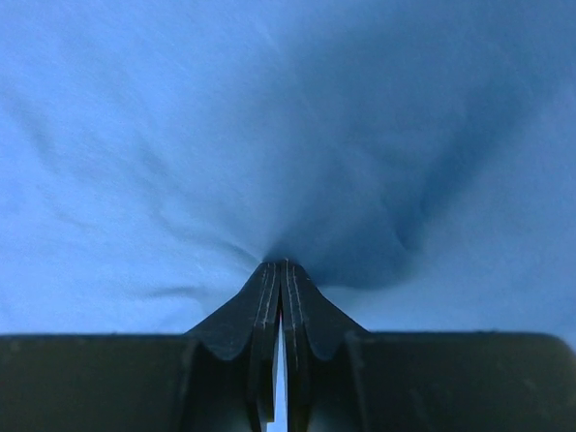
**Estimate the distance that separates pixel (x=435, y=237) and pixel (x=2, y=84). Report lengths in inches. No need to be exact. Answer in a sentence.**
Pixel (x=2, y=84) lies at a distance from pixel (x=435, y=237) of about 6 in.

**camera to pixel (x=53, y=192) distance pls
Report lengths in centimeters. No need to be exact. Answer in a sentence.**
From the lens, pixel (x=53, y=192) is about 12 cm away.

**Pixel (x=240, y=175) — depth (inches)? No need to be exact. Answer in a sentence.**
Pixel (x=240, y=175) has a depth from the camera of 5 in.

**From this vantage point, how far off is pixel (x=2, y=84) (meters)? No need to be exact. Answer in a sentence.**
The estimated depth of pixel (x=2, y=84) from the camera is 0.10 m.

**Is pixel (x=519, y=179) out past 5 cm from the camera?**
yes

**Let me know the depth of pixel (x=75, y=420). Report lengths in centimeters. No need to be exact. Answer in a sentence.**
Relative to the camera, pixel (x=75, y=420) sits at a depth of 3 cm.

